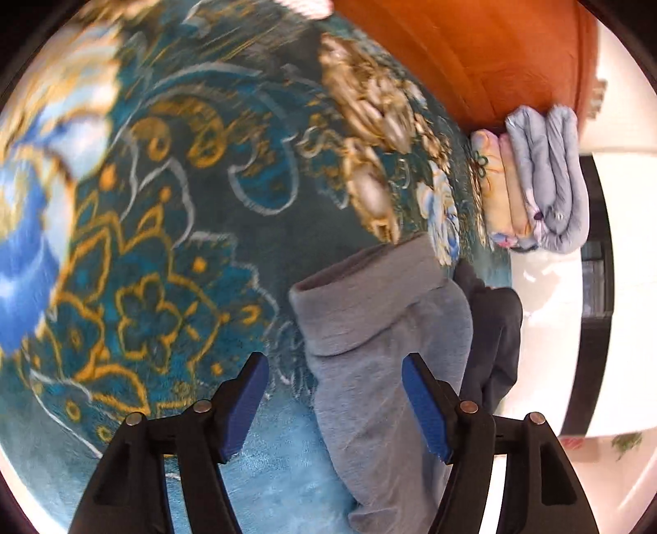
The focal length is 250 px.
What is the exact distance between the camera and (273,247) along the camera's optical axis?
16.3cm

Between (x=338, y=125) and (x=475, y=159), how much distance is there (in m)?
0.750

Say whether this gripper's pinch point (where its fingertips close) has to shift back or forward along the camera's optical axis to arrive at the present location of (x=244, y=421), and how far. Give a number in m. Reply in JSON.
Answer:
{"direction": "back", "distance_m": 0.052}

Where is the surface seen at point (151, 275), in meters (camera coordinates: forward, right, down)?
(0.103, -0.091, -0.007)

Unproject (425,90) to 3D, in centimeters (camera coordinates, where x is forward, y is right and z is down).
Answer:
(45.3, 23.2, -49.8)

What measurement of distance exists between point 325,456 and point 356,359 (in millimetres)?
98

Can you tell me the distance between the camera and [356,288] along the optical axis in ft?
0.560

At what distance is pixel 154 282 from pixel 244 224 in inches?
2.61

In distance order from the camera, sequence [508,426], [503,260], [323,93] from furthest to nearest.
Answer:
[503,260]
[323,93]
[508,426]

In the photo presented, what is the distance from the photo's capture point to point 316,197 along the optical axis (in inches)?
7.70

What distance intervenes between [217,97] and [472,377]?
0.498m

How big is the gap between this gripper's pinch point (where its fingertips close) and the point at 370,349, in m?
0.057

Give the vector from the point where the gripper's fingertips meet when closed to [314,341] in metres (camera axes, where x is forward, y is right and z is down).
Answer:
(0.033, -0.011, -0.001)

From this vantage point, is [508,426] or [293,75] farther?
[293,75]

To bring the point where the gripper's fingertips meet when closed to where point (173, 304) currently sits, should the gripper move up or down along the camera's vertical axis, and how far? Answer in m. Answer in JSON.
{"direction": "up", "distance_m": 0.027}

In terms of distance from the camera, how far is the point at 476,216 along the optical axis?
63.8cm

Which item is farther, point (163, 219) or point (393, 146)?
point (393, 146)

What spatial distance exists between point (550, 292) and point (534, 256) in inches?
10.81

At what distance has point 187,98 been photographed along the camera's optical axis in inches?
4.17

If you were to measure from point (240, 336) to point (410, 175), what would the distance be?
31.9 centimetres

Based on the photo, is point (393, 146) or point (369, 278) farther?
point (393, 146)

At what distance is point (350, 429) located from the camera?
17.7cm

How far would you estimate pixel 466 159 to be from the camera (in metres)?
0.621

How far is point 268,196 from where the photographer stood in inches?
6.34

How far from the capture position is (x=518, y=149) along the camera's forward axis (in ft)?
1.800

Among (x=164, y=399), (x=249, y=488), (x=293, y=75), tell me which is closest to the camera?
(x=164, y=399)

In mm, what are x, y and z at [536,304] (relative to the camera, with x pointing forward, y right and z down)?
(1312, 1389, 102)
